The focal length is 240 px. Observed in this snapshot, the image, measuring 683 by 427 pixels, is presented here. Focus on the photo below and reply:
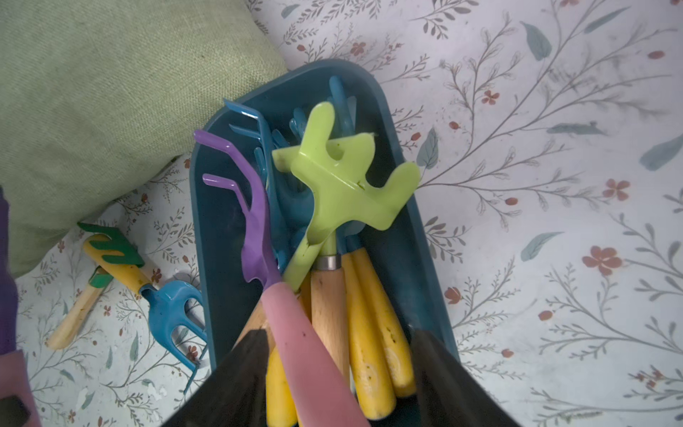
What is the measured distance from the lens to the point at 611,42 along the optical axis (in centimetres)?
17.2

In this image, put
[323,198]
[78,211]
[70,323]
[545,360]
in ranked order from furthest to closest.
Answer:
[70,323]
[78,211]
[545,360]
[323,198]

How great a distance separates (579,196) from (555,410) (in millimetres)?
138

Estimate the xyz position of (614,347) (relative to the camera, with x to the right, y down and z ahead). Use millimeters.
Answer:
(181, 85, 156)

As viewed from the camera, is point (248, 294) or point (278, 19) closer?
point (248, 294)

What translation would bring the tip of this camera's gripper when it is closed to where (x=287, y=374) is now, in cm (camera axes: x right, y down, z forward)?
(-2.3, 1.7, 0.9)

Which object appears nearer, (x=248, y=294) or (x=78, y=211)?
(x=248, y=294)

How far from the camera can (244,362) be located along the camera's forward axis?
77 millimetres

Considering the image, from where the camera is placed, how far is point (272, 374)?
173 mm

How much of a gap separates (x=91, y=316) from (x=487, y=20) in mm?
545

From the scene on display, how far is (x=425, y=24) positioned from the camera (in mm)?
216

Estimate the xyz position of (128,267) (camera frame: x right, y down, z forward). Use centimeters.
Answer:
(-24.4, 6.3, 27.6)

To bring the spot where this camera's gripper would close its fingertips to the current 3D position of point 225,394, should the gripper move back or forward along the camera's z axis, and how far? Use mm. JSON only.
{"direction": "back", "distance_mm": 29}

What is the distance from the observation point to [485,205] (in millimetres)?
187

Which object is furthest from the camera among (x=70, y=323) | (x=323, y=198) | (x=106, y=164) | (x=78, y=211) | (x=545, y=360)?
(x=70, y=323)

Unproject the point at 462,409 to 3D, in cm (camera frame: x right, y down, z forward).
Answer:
(3.2, 4.8, 6.2)

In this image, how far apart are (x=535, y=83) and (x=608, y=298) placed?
151 mm

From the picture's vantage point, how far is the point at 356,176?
13.9cm

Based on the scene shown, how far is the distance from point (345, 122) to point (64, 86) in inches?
8.41

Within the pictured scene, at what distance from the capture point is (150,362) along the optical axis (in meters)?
0.276

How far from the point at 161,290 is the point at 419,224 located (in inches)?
11.18

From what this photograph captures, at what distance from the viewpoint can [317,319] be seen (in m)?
0.151

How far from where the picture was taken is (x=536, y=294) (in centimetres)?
17.1

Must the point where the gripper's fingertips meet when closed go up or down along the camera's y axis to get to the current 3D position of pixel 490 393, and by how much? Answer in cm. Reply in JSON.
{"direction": "down", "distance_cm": 7.5}

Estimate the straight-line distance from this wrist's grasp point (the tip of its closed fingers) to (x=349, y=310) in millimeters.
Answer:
72

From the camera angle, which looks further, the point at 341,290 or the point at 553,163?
the point at 553,163

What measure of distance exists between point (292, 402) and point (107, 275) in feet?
0.947
